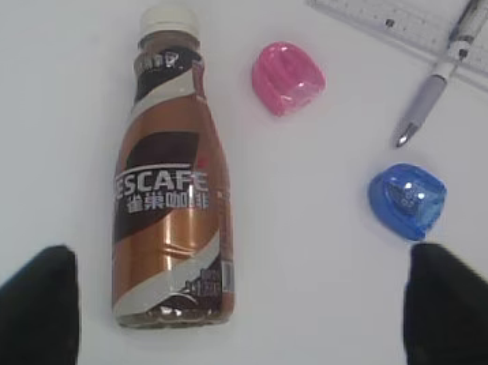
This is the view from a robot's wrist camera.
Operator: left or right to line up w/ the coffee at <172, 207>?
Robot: left
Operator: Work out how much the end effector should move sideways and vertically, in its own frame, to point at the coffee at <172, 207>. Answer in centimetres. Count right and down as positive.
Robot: -3.0, 7.4
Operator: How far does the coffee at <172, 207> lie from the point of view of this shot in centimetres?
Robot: 30.3
